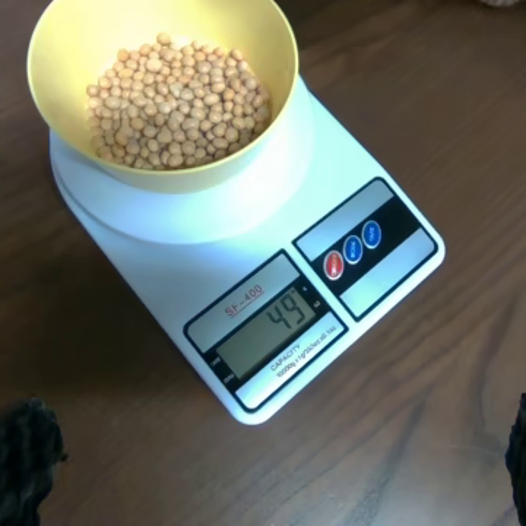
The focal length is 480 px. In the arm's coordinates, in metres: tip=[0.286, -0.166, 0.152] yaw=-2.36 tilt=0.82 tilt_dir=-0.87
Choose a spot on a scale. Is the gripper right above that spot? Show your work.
Scale: at (403, 219)
Where the gripper would land: (256, 438)
Offset right in the picture ≈ 0.079 m
Offset up in the picture ≈ 0.118 m
Picture right, in the arm's axes = (cos(yaw), sin(yaw)) = (cos(-2.36), sin(-2.36)) = (-0.710, -0.704)
Picture up, in the arm's axes = (-sin(yaw), cos(yaw)) = (0.704, -0.710)
Move = offset right × picture right + offset up × picture up = 0.079 × (-0.710, -0.704) + 0.118 × (0.704, -0.710) = (0.027, -0.139) m
Goal = tip + move = (0.286, -0.166) + (0.027, -0.139) = (0.313, -0.305) m
Distance to move = √(0.027² + (-0.139)²) = 0.142 m
Lined up (within 0.02 m)? 0.142 ≥ 0.02, so no
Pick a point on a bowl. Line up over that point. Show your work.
Bowl: at (51, 73)
Where the gripper would land: (256, 438)
Offset right in the picture ≈ -0.101 m
Offset up in the picture ≈ 0.152 m
Picture right, in the arm's axes = (cos(yaw), sin(yaw)) = (cos(-2.36), sin(-2.36)) = (-0.710, -0.704)
Picture up, in the arm's axes = (-sin(yaw), cos(yaw)) = (0.704, -0.710)
Move = offset right × picture right + offset up × picture up = -0.101 × (-0.710, -0.704) + 0.152 × (0.704, -0.710) = (0.179, -0.037) m
Goal = tip + move = (0.286, -0.166) + (0.179, -0.037) = (0.465, -0.203) m
Distance to move = √(0.179² + (-0.037)²) = 0.183 m
Lined up before the move (within 0.02 m)? 0.183 ≥ 0.02, so no
